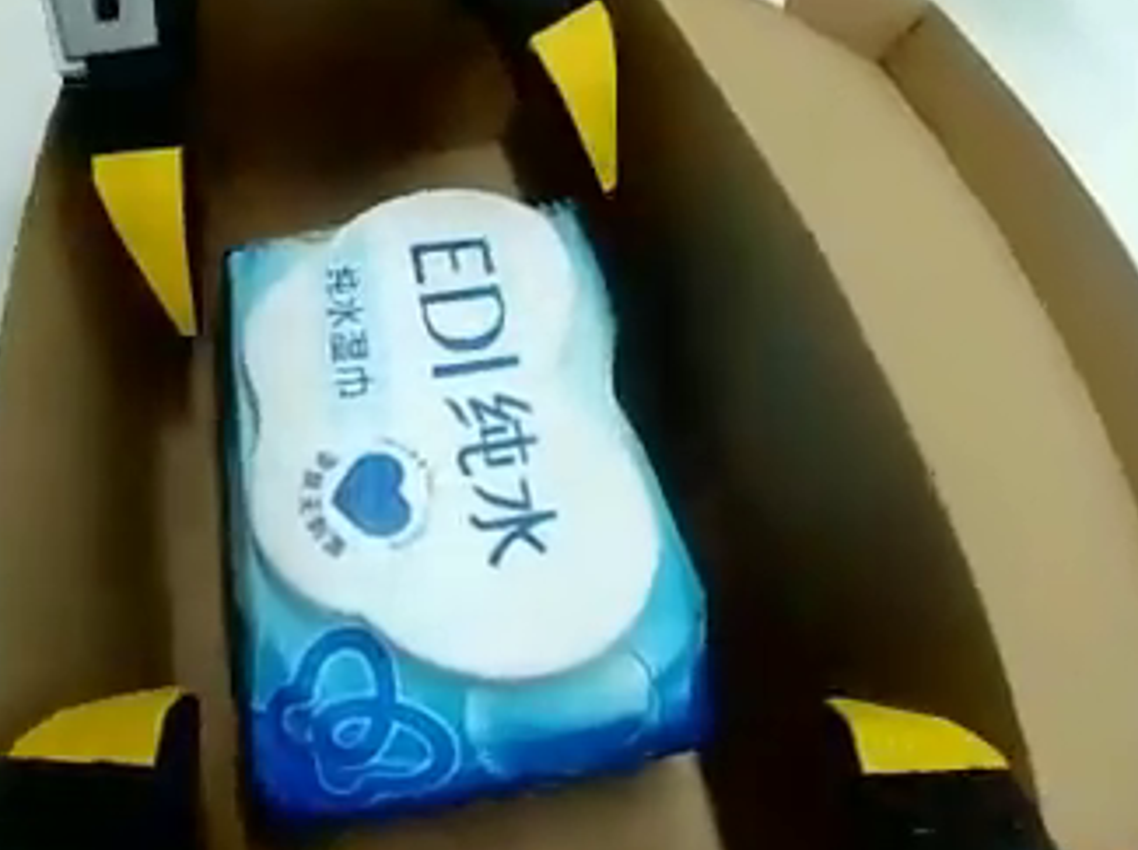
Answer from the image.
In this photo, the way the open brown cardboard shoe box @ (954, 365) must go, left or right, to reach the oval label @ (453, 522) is left.
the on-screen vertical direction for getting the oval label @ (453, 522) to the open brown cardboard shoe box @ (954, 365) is up
